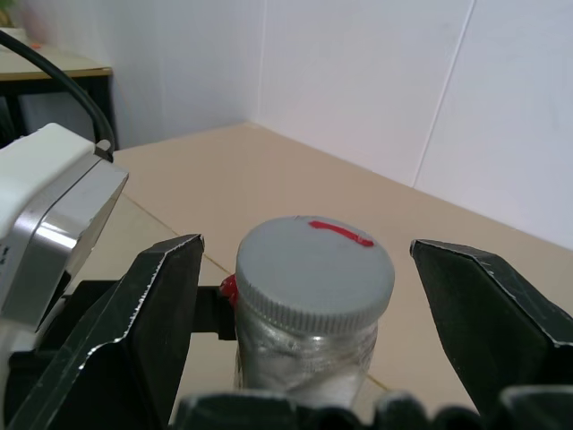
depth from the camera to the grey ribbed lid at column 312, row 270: 8 centimetres
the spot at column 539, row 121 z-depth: 48 centimetres
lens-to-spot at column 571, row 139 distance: 46 centimetres
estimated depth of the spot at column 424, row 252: 9 centimetres
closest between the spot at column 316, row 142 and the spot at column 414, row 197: The spot at column 414, row 197
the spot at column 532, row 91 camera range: 47 centimetres
